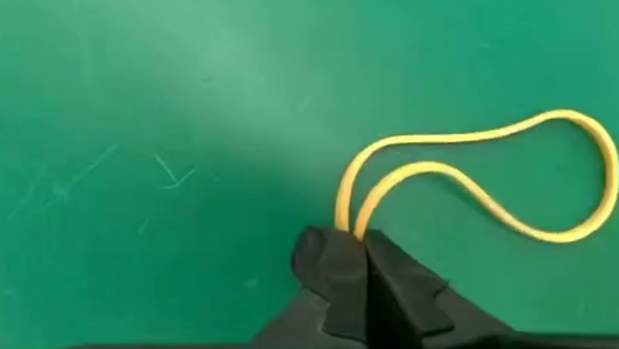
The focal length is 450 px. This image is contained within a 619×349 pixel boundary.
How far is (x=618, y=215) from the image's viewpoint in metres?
0.116

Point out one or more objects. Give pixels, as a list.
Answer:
- single yellow rubber band (494, 176)

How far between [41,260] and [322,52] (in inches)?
3.02

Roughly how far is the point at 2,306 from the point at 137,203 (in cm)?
3.5

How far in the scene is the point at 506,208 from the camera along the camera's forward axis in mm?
111

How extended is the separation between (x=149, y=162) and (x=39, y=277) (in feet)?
0.110

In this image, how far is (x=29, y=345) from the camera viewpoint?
96mm

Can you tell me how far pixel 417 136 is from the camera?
0.353 feet

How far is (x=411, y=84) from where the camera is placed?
4.25 inches

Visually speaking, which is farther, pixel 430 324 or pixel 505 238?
pixel 505 238

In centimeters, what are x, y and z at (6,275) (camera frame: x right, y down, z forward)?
(-6.4, 2.1, 9.6)

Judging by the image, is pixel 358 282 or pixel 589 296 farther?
pixel 589 296

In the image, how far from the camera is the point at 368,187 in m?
0.107

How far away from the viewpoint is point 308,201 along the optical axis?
10.5cm

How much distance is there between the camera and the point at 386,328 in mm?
78

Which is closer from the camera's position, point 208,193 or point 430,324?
point 430,324

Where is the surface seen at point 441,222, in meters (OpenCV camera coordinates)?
(0.032, 0.012, 0.109)

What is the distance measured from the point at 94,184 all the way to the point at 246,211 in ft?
0.109
